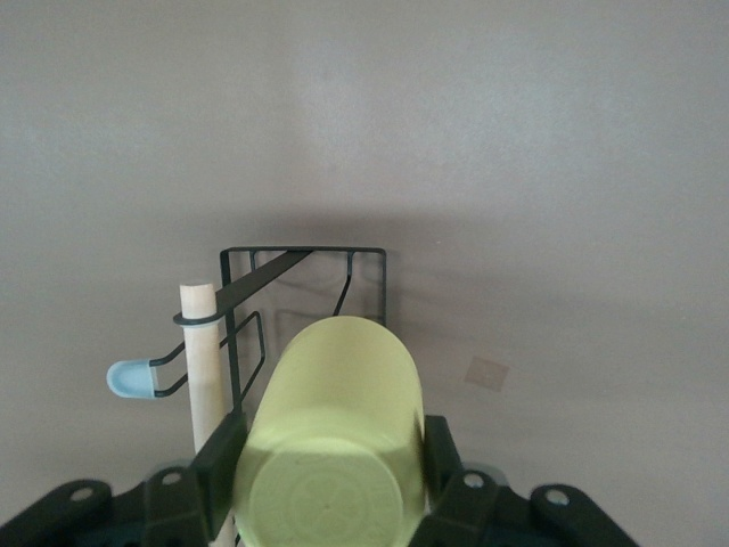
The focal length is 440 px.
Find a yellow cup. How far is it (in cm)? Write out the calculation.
Location: (330, 472)
Edges: (251, 431), (422, 431)
Size in pixels = 422 - 251 = 171 px
Actual size ~ 5.5 cm
Depth = focal length * actual size / size in pixels = 440 * 5.5 / 171 = 14.2 cm
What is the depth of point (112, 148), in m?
0.350
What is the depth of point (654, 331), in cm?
32.8
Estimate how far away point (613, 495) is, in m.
0.361
